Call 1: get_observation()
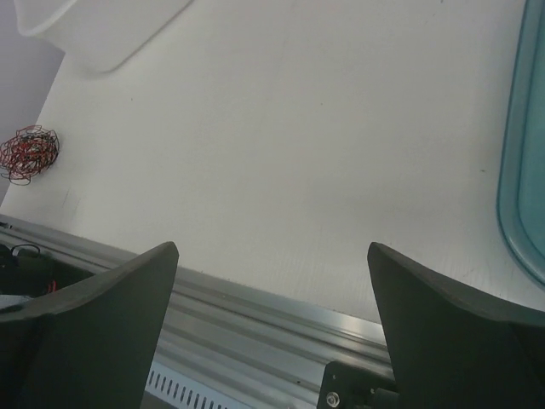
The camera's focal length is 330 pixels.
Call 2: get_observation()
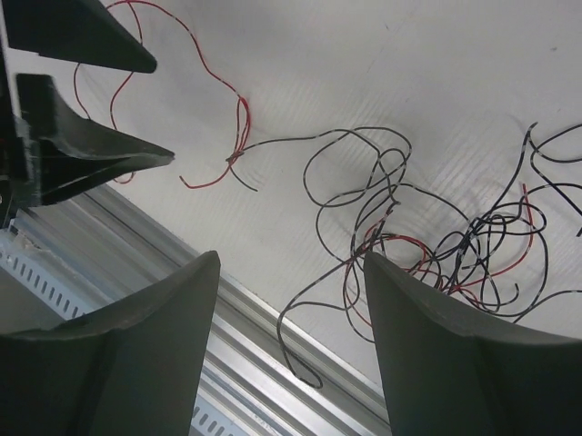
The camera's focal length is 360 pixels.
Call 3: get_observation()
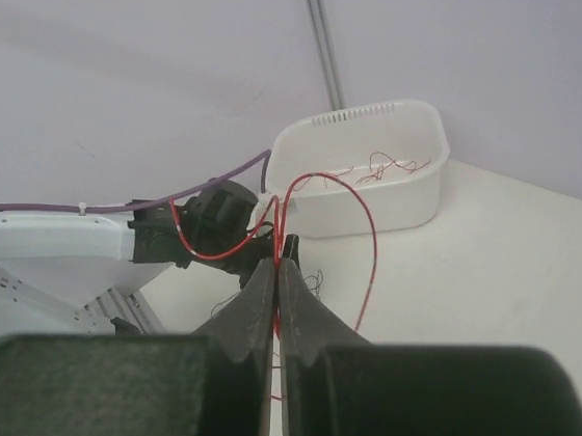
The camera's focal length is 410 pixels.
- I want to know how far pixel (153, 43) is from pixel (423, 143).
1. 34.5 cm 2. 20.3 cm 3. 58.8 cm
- 3
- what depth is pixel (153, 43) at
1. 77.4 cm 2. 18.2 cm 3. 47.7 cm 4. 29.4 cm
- 1
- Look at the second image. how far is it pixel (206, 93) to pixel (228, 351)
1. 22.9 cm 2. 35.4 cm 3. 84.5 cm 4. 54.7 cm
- 1
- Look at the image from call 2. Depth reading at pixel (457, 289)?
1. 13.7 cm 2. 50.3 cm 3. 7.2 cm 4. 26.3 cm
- 4
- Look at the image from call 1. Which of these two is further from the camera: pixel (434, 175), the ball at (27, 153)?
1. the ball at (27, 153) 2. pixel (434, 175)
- 1
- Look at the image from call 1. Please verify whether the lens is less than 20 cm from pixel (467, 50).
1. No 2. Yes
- 1
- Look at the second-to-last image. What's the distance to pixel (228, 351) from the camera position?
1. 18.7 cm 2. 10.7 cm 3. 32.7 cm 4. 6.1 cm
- 3
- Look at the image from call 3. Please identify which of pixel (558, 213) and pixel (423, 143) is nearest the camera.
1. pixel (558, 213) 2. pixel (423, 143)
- 1
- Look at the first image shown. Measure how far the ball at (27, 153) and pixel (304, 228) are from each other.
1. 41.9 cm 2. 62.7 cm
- 2
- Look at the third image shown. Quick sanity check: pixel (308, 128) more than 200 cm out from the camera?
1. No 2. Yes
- 1
